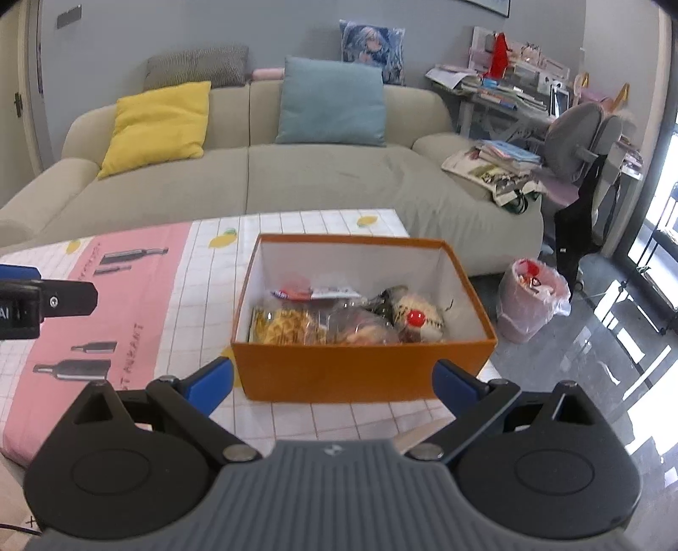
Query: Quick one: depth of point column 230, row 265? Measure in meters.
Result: 0.583 m
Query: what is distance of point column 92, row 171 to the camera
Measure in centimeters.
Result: 103.4 cm
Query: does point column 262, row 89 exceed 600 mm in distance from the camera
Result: Yes
